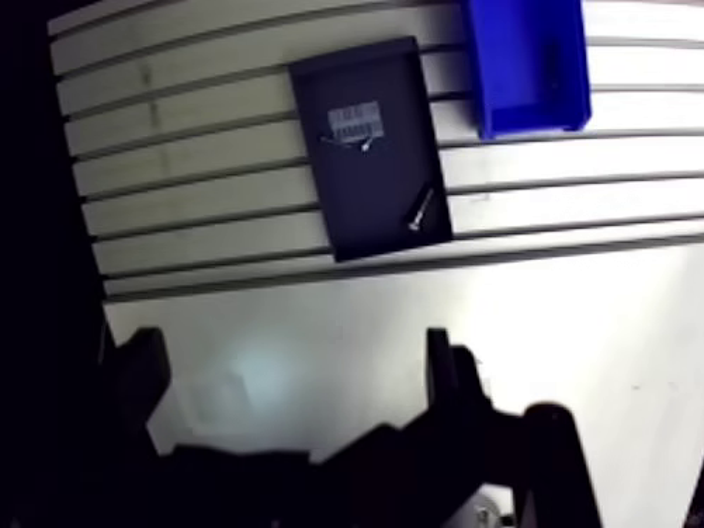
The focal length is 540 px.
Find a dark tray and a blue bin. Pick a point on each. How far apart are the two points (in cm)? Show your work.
Dark tray: at (360, 91), depth ≈ 51.4 cm
Blue bin: at (527, 31), depth ≈ 49.1 cm
Gap across the image ≈ 18.0 cm
Depth gap = 51.4 - 49.1 = 2.3 cm
Distance = √(gap across the image² + depth gap²) = √(18.0² + 2.3²) = 18.1 cm
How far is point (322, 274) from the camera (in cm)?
59.2
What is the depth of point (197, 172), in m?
0.550
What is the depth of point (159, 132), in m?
0.533
